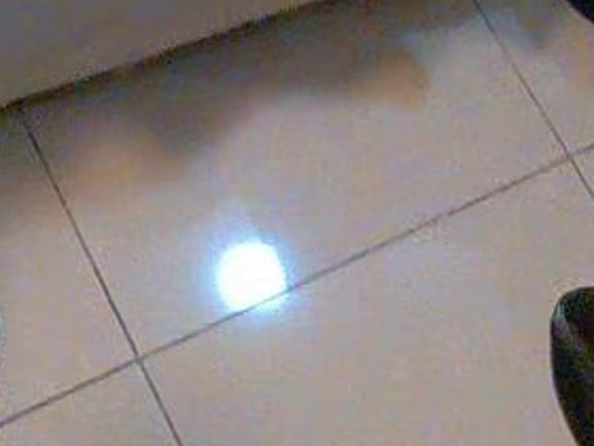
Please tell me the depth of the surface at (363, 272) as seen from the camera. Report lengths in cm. Roughly 83.3 cm.
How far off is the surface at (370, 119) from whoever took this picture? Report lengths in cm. Roughly 88.6 cm.
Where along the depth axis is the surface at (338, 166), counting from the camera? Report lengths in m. Roughly 0.859 m.
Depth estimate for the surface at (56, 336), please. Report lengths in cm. Roughly 71.5 cm.
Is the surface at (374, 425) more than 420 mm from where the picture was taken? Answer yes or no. Yes.
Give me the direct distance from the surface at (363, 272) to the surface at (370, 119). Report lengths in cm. Roughly 16.0 cm.
